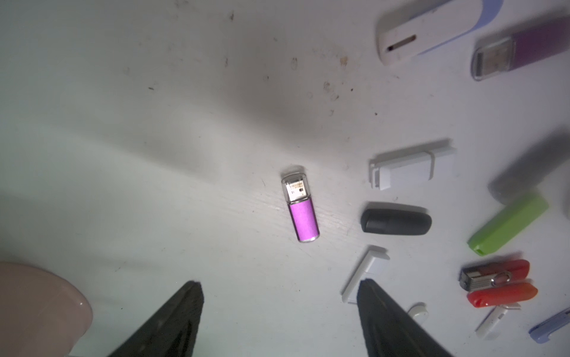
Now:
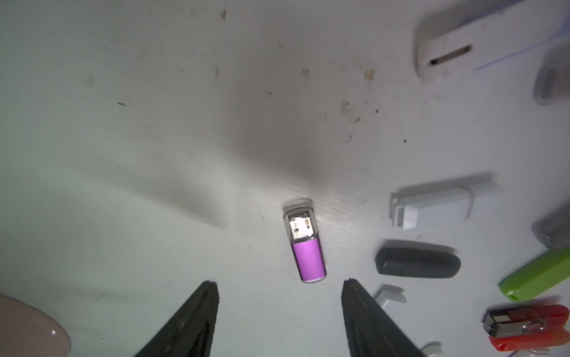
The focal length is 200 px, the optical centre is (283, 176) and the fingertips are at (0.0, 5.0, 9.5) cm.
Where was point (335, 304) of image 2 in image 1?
[329, 266]
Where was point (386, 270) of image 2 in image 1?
[369, 229]
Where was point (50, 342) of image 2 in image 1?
[74, 313]
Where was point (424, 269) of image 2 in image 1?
[401, 227]
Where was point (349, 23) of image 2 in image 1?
[326, 22]
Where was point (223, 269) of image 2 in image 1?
[230, 234]
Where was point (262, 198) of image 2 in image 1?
[263, 166]
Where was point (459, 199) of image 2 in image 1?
[422, 160]
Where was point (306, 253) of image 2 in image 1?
[301, 215]
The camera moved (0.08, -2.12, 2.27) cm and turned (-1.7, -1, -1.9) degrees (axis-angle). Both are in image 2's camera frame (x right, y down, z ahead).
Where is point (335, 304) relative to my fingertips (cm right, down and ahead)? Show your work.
Same point in image 1: (329, 266)
Lens distortion: small
Without the rotation = (329, 266) rotated by (1.7, 1, 1.9) degrees = (329, 261)
Disparity in y = 261 - 304 = -43 px
Pixels from centre = 261 - 176 = 85 px
Depth = (focal length * move down - pixels from centre * move ahead) / disparity = (200 * (-2.12) - 85 * 2.27) / (-43) = (-424 - 192.95) / (-43) = -616.95 / (-43) = 14.3 cm
Right of the camera ~ 3.7 cm
Down from the camera ~ 8.6 cm
Offset = (right, down, depth) - fingertips = (3.7, 8.6, 14.3) - (0.0, 5.0, 9.5) = (3.7, 3.6, 4.8) cm
If I closed now, would that point be between the fingertips? no
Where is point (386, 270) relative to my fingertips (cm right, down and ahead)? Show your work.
Same point in image 1: (369, 229)
Lens distortion: small
Without the rotation = (369, 229) rotated by (1.7, 1, 1.9) degrees = (371, 226)
Disparity in y = 226 - 270 = -44 px
Pixels from centre = 226 - 176 = 50 px
Depth = (focal length * move down - pixels from centre * move ahead) / disparity = (200 * (-2.12) - 50 * 2.27) / (-44) = (-424 - 113.5) / (-44) = -537.5 / (-44) = 12.2 cm
Right of the camera ~ 6.3 cm
Down from the camera ~ 5.4 cm
Offset = (right, down, depth) - fingertips = (6.3, 5.4, 12.2) - (0.0, 5.0, 9.5) = (6.3, 0.4, 2.7) cm
If I closed now, would that point be between the fingertips? no
